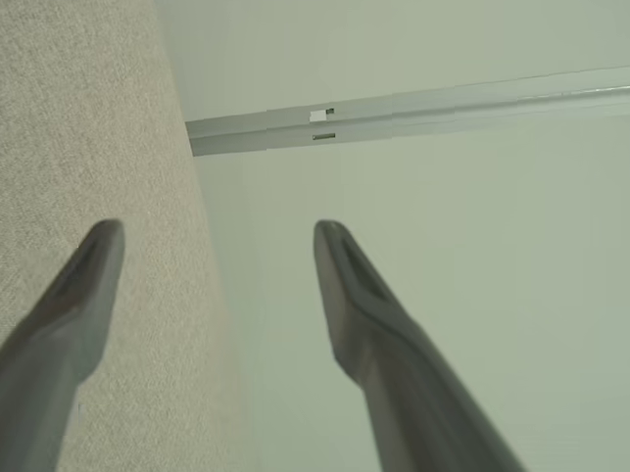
The spot at [458, 402] appears at a camera distance of 76 mm.
Measured from the camera, the farther of the spot at [197, 222] and the spot at [536, 33] is the spot at [536, 33].
The scene depth at the spot at [507, 161] is 768 mm.
Comparing the spot at [295, 275] and the spot at [201, 63], the smaller distance from the camera belongs to the spot at [201, 63].
